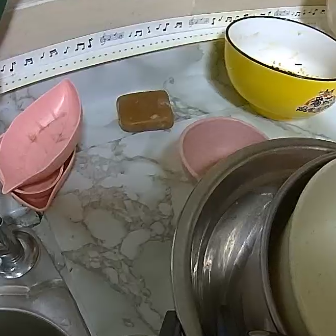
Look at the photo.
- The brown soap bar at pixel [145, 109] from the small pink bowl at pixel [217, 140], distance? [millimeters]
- ~116 mm
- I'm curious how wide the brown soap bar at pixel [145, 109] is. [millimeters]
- ~53 mm
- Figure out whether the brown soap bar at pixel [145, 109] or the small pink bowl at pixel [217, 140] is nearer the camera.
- the small pink bowl
